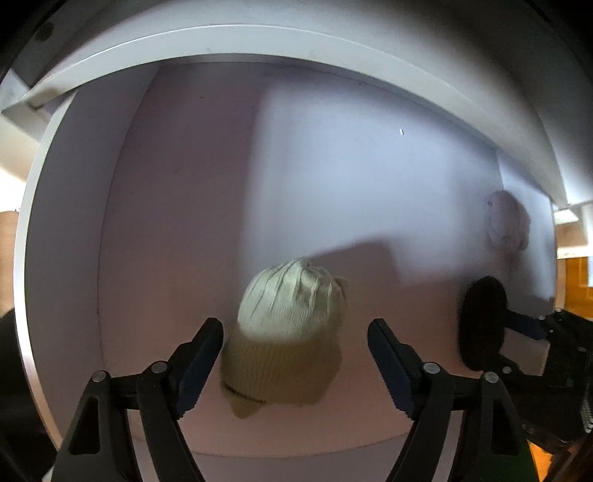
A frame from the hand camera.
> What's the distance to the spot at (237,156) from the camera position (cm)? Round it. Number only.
13
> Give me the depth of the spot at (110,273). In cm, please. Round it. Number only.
11
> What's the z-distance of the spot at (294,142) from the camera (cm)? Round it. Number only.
14
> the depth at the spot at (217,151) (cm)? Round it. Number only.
13
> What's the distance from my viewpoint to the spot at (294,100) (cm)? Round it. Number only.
14
